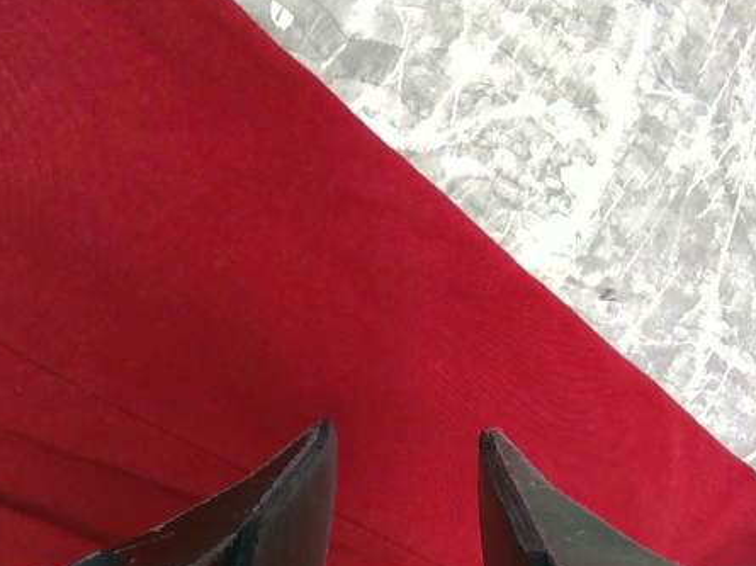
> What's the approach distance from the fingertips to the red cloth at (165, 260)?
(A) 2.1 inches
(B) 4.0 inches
A
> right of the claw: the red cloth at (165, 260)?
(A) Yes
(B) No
B
